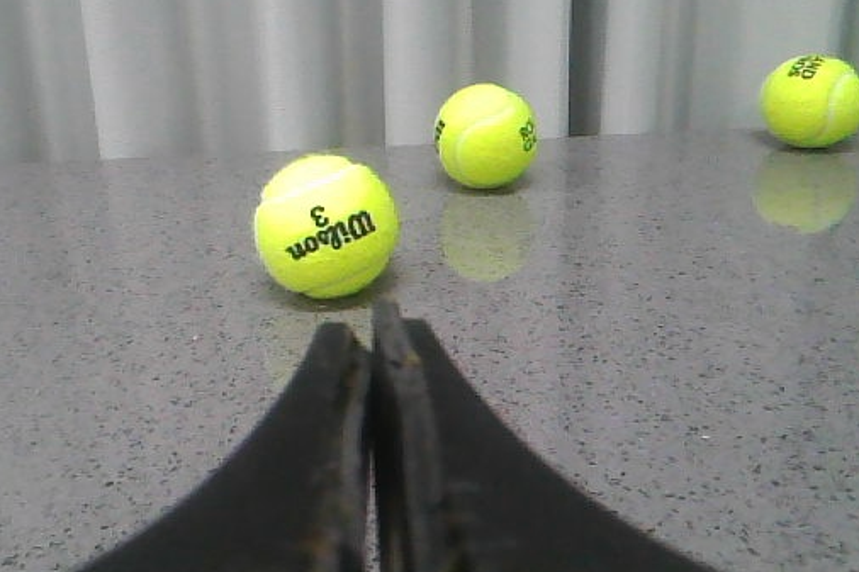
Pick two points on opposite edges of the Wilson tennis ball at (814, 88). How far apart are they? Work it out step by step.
Real size ≈ 6.4 cm
Opposite edges: (814, 55), (814, 146)
Size in pixels = 146 - 55 = 91 px
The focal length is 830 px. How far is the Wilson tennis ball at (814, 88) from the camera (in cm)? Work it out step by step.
Distance = focal length · real size / size in pixels = 830 · 6.4 / 91 = 58.4 cm
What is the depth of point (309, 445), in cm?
8.0
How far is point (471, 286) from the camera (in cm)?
40.4
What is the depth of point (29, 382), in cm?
33.7
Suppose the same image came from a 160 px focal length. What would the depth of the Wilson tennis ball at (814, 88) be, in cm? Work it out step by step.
Distance = focal length · real size / size in pixels = 160 · 6.4 / 91 = 11.3 cm
